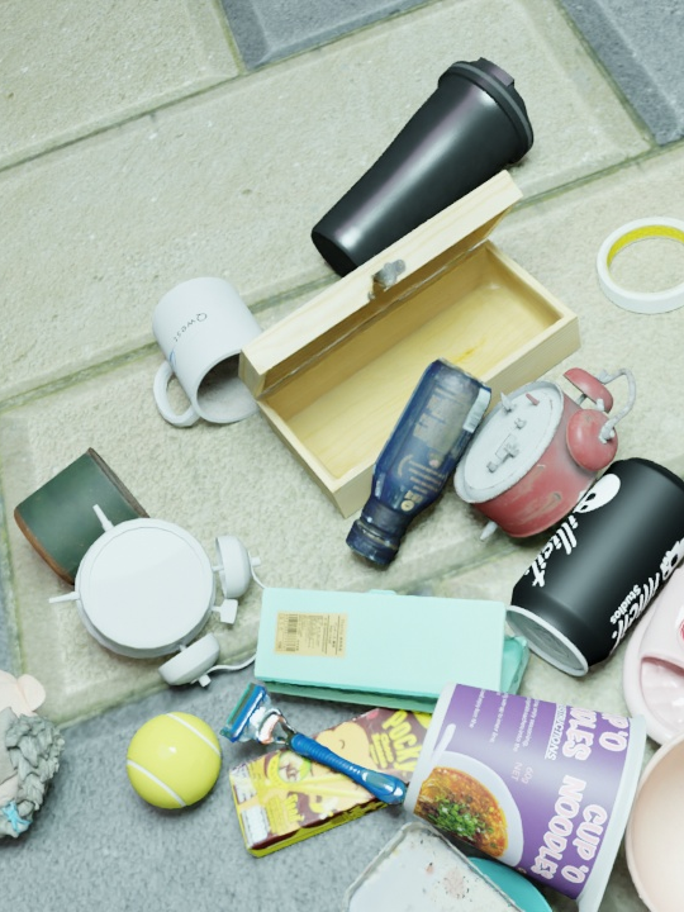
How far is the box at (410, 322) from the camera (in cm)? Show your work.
Edges: (244, 384), (520, 193)
True span parallel to the image plane ≈ 27.2 cm
Span in the image = √((520 − 244)² + (384 − 193)²) = 336 px
Focal length ≈ 1160 px
Distance = focal length × true span / span in the image = 1160 × 27.2 / 336 = 93.9 cm
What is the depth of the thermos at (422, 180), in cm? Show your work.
Edges: (311, 240), (524, 101)
True span parallel to the image plane ≈ 23.1 cm
Span in the image = √((524 − 311)² + (240 − 101)²) = 254 px
Distance = focal length × true span / span in the image = 1160 × 23.1 / 254 = 105.5 cm
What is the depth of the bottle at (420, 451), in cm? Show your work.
Edges: (466, 372), (364, 560)
True span parallel to the image plane ≈ 16.2 cm
Span in the image = √((466 − 364)² + (560 − 372)²) = 214 px
Distance = focal length × true span / span in the image = 1160 × 16.2 / 214 = 87.8 cm
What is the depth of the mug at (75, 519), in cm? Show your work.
Edges: (36, 552), (121, 480)
True span parallel to the image plane ≈ 9.1 cm
Span in the image = √((121 − 36)² + (552 − 480)²) = 111 px
Distance = focal length × true span / span in the image = 1160 × 9.1 / 111 = 95.1 cm
